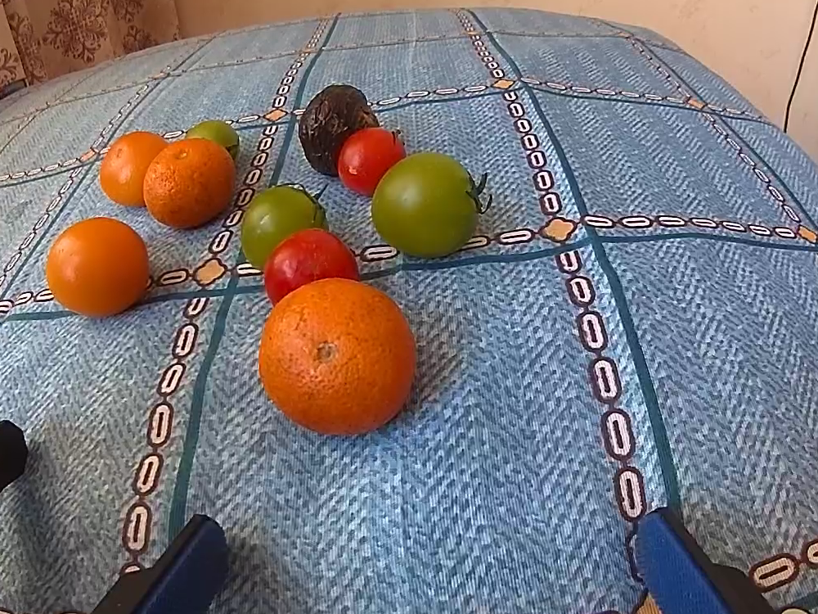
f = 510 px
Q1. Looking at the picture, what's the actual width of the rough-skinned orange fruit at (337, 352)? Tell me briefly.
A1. The true width of the rough-skinned orange fruit at (337, 352) is 37 millimetres.

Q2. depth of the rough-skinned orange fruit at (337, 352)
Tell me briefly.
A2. The camera sees the rough-skinned orange fruit at (337, 352) at a depth of 110 millimetres.

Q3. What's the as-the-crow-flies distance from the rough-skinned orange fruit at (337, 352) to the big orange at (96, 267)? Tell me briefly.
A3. From the rough-skinned orange fruit at (337, 352) to the big orange at (96, 267) it is 102 millimetres.

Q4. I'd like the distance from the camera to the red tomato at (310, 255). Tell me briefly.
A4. The distance from the camera to the red tomato at (310, 255) is 138 millimetres.

